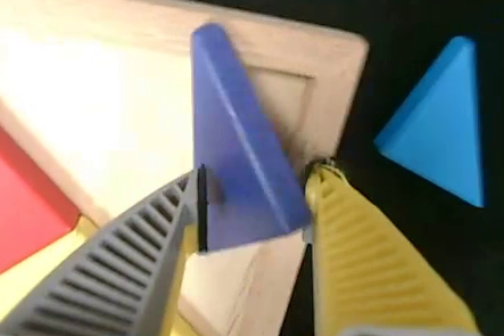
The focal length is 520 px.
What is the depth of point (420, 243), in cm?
14.5
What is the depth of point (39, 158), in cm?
12.9
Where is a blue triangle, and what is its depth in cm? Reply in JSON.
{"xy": [431, 136], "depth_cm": 12.7}
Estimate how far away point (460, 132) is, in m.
0.13
